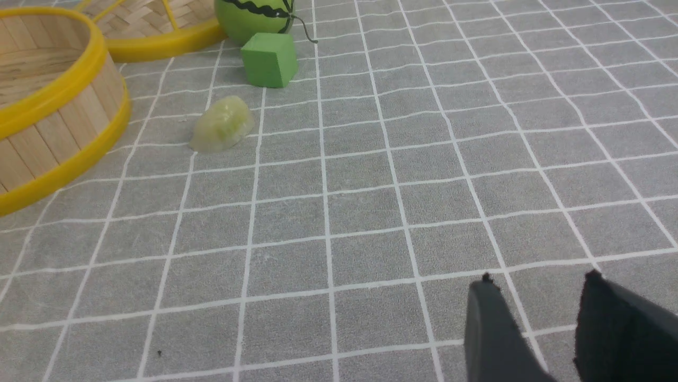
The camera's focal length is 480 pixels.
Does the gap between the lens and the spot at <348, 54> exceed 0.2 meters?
Yes.
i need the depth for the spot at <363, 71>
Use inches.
17.6 inches.
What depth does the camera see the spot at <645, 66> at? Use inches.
16.3 inches.
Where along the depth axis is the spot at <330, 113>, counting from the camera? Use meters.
0.402 meters.
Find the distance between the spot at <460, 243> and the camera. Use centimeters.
28.9 centimeters.
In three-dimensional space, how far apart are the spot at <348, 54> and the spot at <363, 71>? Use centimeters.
3.8 centimeters.
